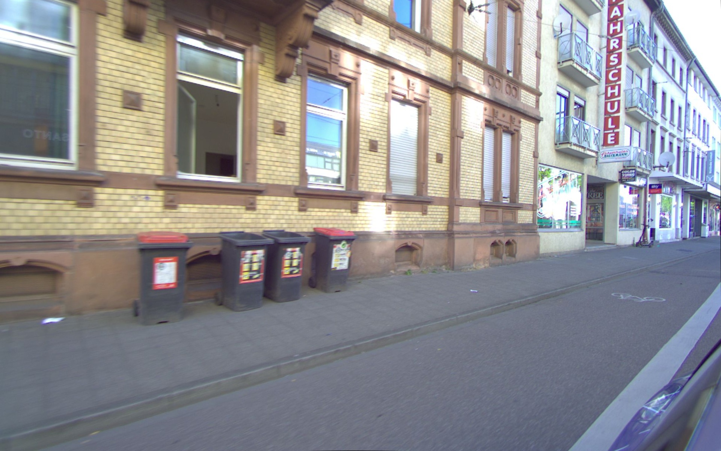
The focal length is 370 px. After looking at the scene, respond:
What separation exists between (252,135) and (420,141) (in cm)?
439

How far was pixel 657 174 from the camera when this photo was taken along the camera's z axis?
885 inches

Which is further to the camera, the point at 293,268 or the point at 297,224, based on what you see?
the point at 297,224

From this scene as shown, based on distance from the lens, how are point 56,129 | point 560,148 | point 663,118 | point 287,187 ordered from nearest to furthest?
point 56,129 → point 287,187 → point 560,148 → point 663,118

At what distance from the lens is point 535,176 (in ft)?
40.5

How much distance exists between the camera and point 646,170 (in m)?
19.8

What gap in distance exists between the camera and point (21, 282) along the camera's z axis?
4479 mm

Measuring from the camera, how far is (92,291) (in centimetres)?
473

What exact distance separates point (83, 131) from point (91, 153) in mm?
277

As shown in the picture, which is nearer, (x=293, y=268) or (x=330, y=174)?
(x=293, y=268)

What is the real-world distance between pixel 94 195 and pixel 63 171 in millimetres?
421

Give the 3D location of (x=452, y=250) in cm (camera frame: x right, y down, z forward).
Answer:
(245, 72, 942)

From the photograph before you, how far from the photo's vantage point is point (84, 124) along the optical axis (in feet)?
15.5

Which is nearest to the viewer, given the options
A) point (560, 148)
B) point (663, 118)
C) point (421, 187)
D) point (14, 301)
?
point (14, 301)

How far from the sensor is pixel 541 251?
12.4 m

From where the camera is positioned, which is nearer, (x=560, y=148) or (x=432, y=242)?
(x=432, y=242)

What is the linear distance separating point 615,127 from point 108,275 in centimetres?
2083

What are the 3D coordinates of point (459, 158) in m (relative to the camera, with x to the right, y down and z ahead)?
(2.68, -1.56, 9.64)

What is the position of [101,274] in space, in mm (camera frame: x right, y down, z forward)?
(-3261, 655, 4791)

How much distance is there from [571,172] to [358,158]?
10999 millimetres

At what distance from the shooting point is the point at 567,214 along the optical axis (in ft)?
50.3

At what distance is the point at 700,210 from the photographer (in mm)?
31265

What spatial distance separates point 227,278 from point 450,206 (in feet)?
20.3
